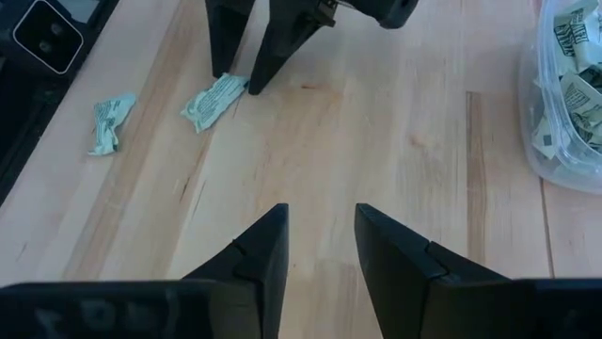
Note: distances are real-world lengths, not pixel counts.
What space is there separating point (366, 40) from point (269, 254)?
0.225 m

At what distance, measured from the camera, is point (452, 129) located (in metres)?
0.210

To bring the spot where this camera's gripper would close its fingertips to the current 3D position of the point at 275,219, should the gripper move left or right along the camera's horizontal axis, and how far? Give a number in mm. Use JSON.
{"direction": "left", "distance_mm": 18}

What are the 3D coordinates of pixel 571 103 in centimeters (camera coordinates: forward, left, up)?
(18.0, -16.1, 3.8)

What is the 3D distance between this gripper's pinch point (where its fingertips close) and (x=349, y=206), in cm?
9.0

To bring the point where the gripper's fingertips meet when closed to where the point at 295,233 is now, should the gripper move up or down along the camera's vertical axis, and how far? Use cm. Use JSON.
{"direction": "down", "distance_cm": 2.2}

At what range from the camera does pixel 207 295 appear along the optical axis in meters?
0.034

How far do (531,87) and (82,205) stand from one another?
320mm

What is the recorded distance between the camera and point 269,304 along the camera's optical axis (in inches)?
2.70

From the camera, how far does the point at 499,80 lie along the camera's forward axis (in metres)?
0.222

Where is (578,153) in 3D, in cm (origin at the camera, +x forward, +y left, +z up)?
(15.5, -14.2, 0.7)

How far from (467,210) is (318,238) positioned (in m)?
0.093

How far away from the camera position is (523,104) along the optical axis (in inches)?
8.30

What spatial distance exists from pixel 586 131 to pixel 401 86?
4.50 inches

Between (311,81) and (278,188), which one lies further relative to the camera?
(311,81)

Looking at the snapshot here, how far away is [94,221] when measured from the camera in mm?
209

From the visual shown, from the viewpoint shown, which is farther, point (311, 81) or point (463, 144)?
point (311, 81)

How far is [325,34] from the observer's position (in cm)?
25.5

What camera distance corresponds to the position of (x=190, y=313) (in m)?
0.034

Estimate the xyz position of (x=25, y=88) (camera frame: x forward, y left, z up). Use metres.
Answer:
(0.258, 0.232, 0.066)

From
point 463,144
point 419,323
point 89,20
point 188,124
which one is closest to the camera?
point 419,323

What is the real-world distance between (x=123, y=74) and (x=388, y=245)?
0.268m

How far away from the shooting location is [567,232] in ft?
0.583

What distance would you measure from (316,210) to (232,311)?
6.25 inches

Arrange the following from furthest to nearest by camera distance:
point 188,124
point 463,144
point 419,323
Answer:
1. point 188,124
2. point 463,144
3. point 419,323

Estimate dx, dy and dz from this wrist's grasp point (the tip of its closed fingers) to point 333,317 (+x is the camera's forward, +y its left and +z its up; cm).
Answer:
(6.3, -0.8, -6.6)

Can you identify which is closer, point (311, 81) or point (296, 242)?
point (296, 242)
